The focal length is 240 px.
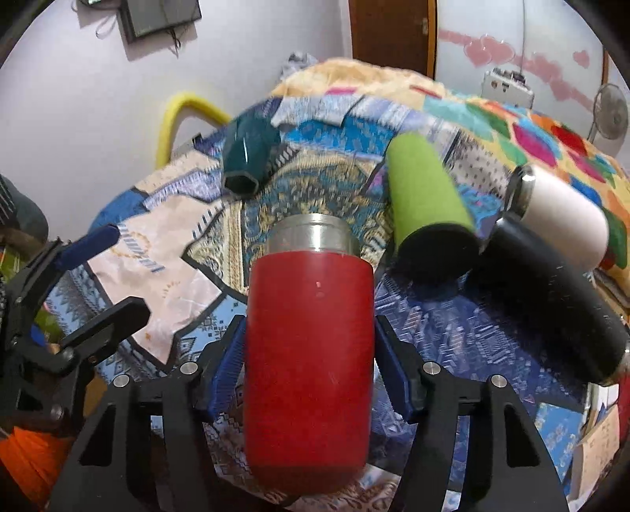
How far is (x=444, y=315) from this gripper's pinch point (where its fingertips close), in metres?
0.105

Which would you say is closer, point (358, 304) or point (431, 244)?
point (358, 304)

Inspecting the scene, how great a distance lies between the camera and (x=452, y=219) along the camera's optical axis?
13.5 cm

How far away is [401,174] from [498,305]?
0.143 m

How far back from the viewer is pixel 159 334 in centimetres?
16.0

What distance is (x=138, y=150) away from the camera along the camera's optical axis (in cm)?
86.6

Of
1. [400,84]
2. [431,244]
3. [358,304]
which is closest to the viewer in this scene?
[358,304]

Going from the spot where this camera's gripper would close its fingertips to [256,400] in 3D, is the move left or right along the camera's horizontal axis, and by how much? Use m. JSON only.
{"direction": "left", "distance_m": 0.021}

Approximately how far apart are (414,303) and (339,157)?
0.224 metres

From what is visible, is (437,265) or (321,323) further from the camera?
(437,265)

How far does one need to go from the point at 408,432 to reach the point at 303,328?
0.347 feet

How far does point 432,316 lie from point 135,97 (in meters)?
1.304

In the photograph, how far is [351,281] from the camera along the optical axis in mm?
93

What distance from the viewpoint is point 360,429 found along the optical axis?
7.8 centimetres

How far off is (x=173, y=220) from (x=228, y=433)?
0.238 meters

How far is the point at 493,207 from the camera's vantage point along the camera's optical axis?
227mm

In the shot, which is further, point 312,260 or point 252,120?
point 252,120

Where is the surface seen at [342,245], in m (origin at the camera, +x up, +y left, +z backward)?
(0.007, -0.014, -0.102)

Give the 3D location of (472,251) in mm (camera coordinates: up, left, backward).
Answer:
(7, -114, -142)

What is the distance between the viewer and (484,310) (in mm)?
155

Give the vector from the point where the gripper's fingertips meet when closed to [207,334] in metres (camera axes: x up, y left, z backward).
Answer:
(-0.018, 0.076, -0.036)

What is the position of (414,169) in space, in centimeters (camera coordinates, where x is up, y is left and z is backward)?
(8.0, -9.2, -18.6)

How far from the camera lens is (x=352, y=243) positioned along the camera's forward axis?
0.108 metres

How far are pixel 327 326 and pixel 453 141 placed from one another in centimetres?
48.6

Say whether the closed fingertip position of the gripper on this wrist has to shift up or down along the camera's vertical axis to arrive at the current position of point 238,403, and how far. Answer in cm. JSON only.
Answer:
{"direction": "down", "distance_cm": 5.7}

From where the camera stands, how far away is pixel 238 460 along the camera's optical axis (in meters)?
0.123

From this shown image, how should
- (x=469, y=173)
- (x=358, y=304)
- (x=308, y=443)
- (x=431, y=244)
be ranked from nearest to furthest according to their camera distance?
1. (x=308, y=443)
2. (x=358, y=304)
3. (x=431, y=244)
4. (x=469, y=173)
